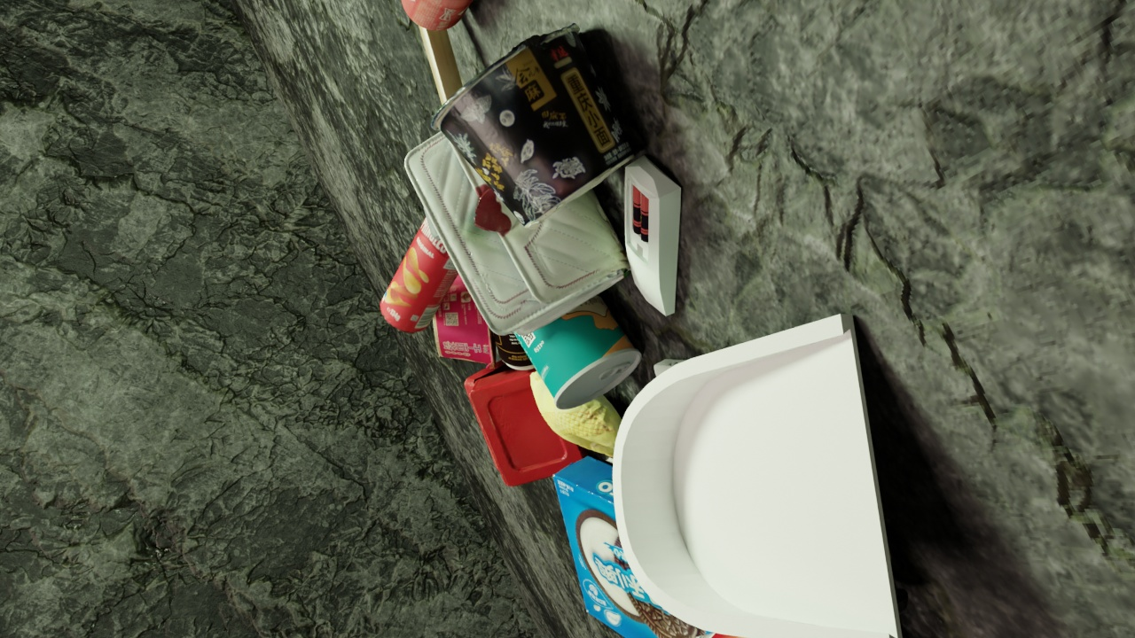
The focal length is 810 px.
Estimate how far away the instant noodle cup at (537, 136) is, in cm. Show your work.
Edge pixels: (435, 130), (576, 27)
Physical span parallel to the image plane: about 13.7 cm
Span in the image = sqrt((576 - 435)^2 + (130 - 27)^2) = 175 px
Depth = focal length * physical span / span in the image = 810 * 13.7 / 175 = 63.4 cm
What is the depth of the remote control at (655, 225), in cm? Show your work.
Edge pixels: (652, 162), (652, 306)
Physical span parallel to the image plane: about 11.6 cm
Span in the image = 306 - 162 = 144 px
Depth = focal length * physical span / span in the image = 810 * 11.6 / 144 = 65.2 cm
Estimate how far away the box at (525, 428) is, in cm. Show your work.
Edge pixels: (483, 369), (548, 477)
Physical span parallel to the image plane: about 17.6 cm
Span in the image = sqrt((548 - 483)^2 + (477 - 369)^2) = 126 px
Depth = focal length * physical span / span in the image = 810 * 17.6 / 126 = 113.1 cm
